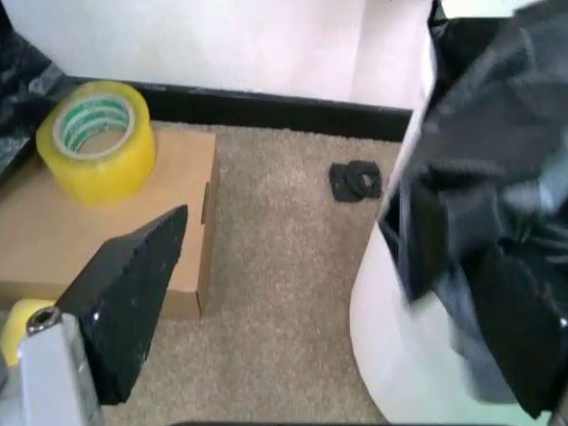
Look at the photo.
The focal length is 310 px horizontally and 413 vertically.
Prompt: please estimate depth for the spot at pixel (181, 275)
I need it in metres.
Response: Close to 0.340 m.

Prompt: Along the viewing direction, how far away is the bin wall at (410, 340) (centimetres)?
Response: 24.6 cm, roughly.

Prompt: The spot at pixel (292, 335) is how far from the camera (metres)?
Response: Roughly 0.378 m from the viewpoint.

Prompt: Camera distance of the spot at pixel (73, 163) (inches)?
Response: Looks like 12.9 in.

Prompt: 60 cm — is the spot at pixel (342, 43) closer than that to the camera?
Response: yep

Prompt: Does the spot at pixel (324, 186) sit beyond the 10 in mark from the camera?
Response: yep

